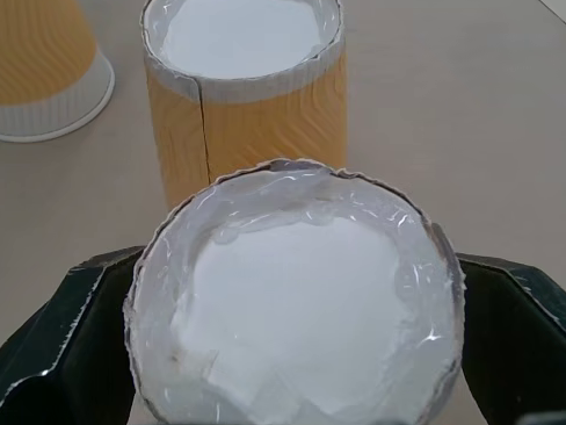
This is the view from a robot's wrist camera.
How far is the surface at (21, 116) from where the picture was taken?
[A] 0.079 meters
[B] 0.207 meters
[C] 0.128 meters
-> B
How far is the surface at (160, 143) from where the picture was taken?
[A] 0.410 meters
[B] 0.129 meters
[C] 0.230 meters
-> B
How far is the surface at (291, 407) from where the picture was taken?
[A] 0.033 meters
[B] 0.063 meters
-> B
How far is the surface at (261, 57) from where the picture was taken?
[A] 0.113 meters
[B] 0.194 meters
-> A
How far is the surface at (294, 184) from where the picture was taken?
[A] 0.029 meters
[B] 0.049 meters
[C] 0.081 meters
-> C
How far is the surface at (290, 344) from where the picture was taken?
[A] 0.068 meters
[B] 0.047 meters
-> A
